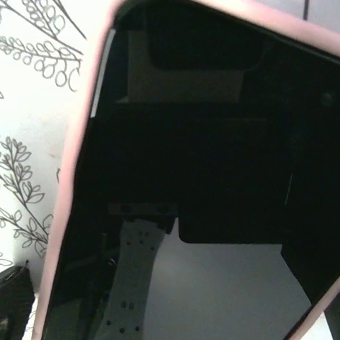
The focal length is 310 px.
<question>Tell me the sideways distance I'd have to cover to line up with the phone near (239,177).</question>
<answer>0.6 in to the right</answer>
